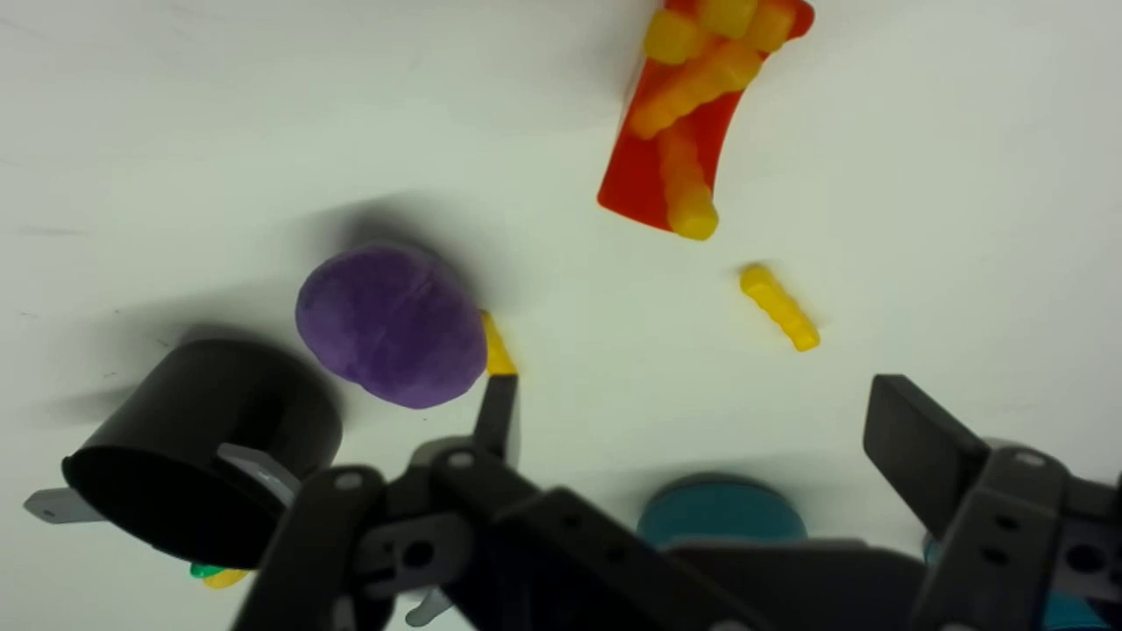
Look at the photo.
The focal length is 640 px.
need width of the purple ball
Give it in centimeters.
approximately 8.5 cm
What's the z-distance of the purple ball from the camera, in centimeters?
approximately 26.6 cm
